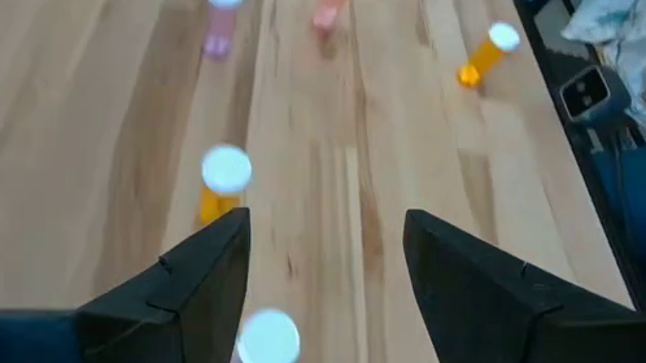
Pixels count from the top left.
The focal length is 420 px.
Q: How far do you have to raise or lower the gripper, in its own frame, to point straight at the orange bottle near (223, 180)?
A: Down 3.4 cm
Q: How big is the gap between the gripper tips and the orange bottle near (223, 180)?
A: About 12.6 cm
